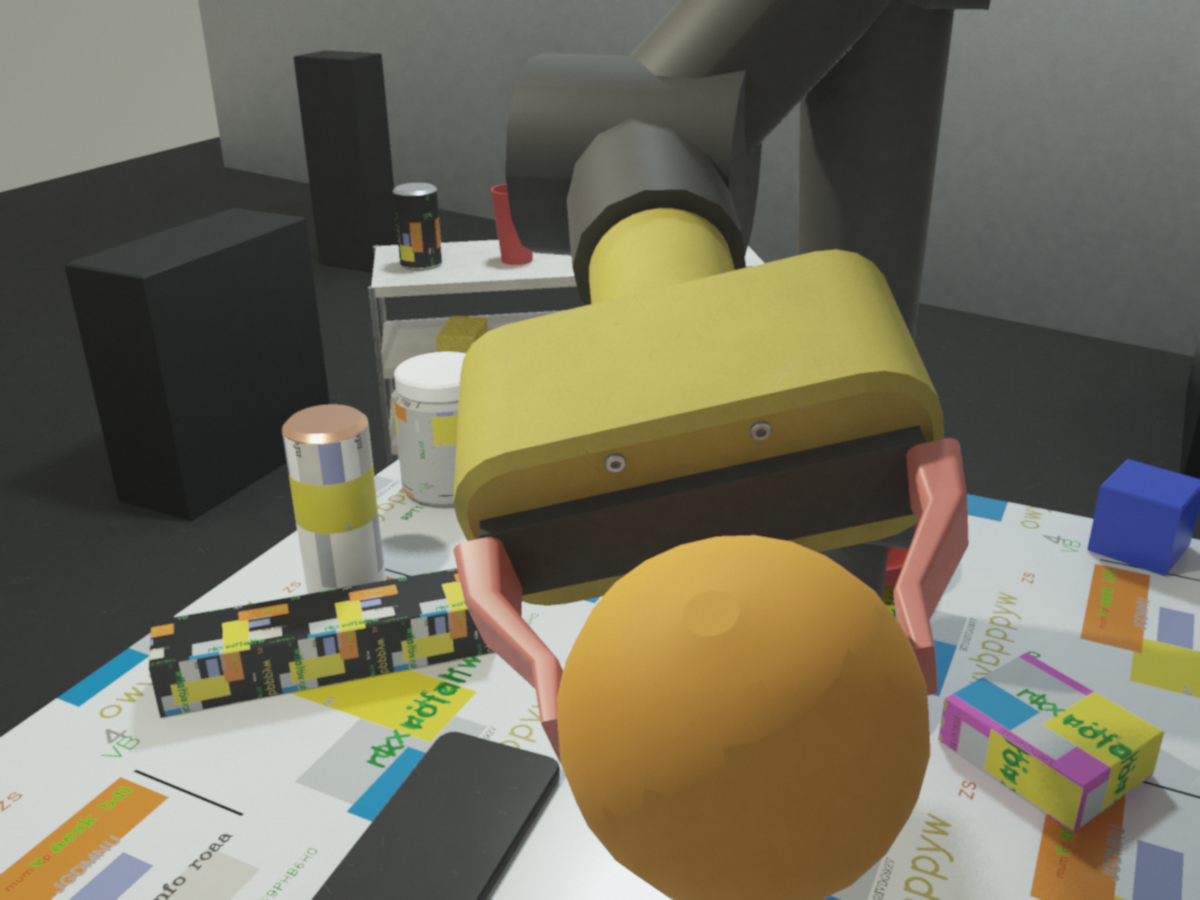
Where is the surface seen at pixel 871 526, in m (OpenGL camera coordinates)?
(0.068, -0.019, -0.282)

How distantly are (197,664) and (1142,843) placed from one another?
51.7cm

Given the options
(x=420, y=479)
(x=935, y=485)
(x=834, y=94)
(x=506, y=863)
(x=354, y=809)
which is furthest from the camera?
(x=420, y=479)

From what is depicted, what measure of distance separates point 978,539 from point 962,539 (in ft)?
2.023

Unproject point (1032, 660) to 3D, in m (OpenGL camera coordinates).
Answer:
(0.249, -0.121, -0.652)

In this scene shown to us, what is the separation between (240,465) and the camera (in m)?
2.509

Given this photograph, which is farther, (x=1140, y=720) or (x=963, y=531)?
(x=1140, y=720)

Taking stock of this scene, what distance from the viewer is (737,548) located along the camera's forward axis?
0.215m

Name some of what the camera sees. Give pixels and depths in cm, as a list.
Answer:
- can (334, 497): 71.1 cm
- block (1145, 516): 77.8 cm

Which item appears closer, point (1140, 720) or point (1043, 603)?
point (1140, 720)

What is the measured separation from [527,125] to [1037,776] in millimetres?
425

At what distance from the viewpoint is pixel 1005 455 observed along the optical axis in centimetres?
263.9

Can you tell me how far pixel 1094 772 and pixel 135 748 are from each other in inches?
20.31

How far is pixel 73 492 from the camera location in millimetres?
2532

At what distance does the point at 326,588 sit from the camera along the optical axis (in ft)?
2.432

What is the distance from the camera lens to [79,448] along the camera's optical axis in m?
2.733

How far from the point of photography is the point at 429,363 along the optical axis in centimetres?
87.8

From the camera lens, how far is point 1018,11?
3.121 m
